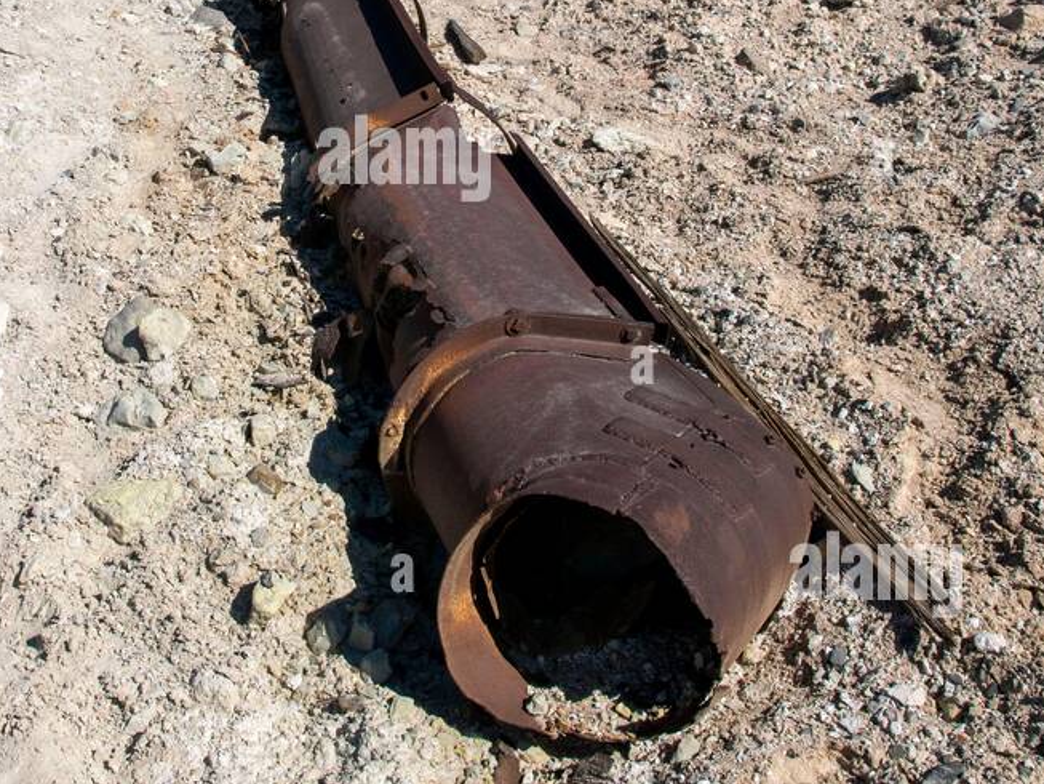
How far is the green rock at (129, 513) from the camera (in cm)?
340.4
